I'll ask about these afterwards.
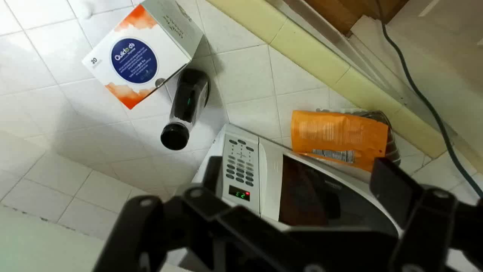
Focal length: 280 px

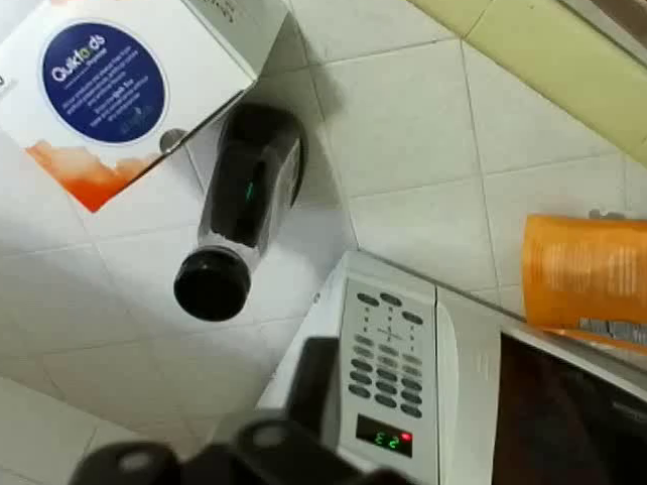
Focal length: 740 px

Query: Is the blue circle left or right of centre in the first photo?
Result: left
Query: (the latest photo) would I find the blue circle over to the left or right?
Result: left
